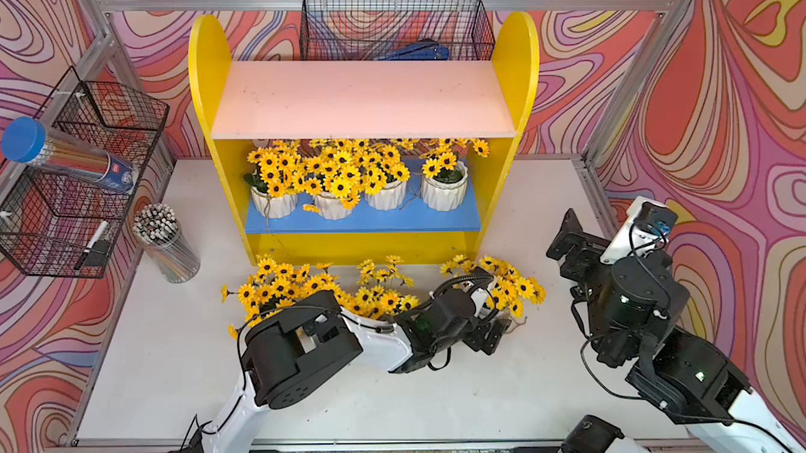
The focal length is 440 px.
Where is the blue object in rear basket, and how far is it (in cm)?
(426, 50), 90.4 cm
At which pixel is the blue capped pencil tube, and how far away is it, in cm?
(26, 140), 63.4 cm
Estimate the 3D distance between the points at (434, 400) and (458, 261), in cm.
26.8
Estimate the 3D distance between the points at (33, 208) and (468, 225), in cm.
77.8
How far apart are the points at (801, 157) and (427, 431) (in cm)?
73.8
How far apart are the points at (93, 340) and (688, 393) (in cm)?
99.3
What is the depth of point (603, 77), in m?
1.083
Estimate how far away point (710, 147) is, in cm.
83.8
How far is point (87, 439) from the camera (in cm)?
80.4
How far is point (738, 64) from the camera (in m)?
0.778
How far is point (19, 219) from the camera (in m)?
0.678
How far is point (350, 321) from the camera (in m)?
0.556
